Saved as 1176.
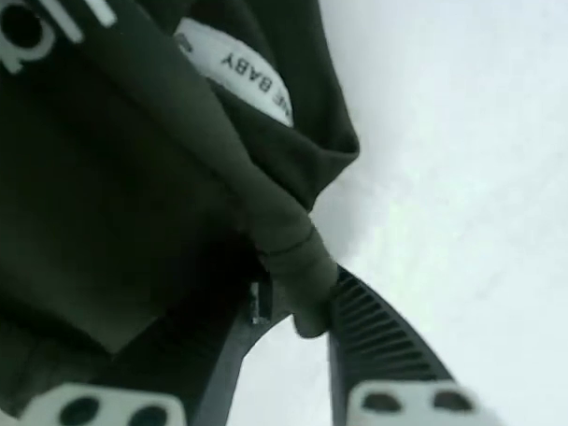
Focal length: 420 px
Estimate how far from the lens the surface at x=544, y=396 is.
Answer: 139 millimeters
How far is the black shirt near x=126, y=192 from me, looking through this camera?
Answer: 113 millimeters
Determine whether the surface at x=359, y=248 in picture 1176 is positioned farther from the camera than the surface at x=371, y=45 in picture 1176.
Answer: yes
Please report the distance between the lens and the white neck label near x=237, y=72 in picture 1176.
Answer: 91 millimeters
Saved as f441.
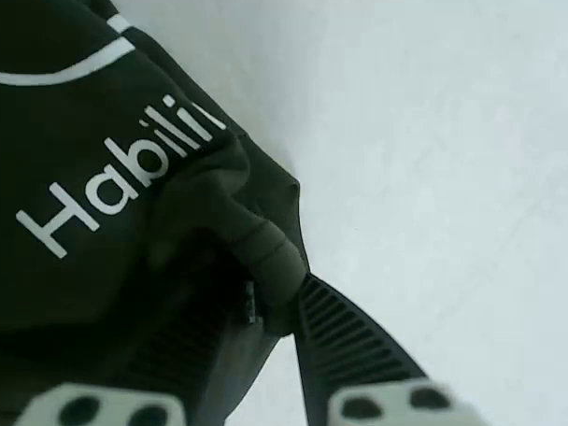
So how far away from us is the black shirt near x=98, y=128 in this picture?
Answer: 127 millimeters
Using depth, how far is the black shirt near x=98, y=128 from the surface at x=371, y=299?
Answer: 118 millimeters
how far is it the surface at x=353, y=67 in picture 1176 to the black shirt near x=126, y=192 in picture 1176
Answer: 66 millimeters
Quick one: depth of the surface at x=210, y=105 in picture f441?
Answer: 138 millimeters
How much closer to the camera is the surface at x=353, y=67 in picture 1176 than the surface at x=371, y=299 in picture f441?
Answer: 79 millimeters
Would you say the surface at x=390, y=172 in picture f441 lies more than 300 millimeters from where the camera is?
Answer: no
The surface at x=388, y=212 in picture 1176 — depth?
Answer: 110 millimeters
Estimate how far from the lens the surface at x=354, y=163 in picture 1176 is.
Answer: 104 millimeters
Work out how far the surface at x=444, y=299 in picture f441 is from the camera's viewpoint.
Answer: 172 millimeters
